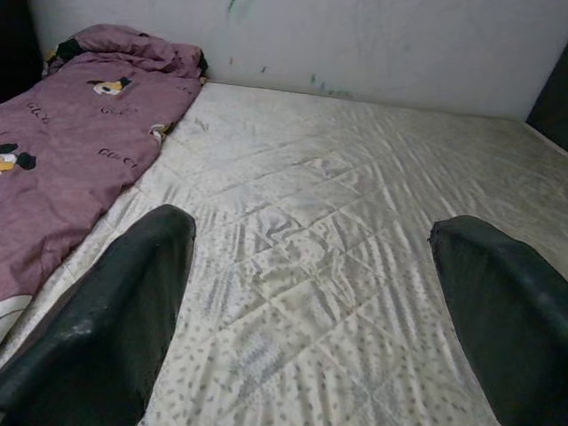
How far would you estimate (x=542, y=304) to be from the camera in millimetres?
63

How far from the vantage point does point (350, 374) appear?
0.48 meters

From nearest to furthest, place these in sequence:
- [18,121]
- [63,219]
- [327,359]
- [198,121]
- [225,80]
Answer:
[327,359], [63,219], [18,121], [198,121], [225,80]

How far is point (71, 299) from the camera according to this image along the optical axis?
0.198 ft

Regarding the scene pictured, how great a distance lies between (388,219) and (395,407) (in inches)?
15.66

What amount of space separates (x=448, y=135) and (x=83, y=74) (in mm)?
1193

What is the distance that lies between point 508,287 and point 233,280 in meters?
0.54

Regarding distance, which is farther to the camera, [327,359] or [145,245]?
[327,359]

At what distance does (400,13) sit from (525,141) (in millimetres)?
613

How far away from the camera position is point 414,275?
64.1 centimetres

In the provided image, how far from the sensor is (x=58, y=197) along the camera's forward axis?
654 millimetres

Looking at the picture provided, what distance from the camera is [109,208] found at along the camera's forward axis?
2.245 feet

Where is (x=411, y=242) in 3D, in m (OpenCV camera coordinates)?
(0.248, 0.067, 0.716)

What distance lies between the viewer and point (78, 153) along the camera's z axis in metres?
0.78

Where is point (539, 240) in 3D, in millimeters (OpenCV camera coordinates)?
(548, 67, 782)

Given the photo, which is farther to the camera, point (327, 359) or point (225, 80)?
point (225, 80)

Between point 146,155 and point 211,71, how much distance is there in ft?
2.05

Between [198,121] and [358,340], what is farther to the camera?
[198,121]

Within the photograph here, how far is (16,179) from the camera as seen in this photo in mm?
692

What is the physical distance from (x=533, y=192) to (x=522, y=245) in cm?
107.1

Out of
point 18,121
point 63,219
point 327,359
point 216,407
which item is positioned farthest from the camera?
point 18,121

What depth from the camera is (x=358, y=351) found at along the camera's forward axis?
19.89 inches

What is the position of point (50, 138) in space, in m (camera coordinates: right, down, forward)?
(-0.542, -0.161, 0.821)
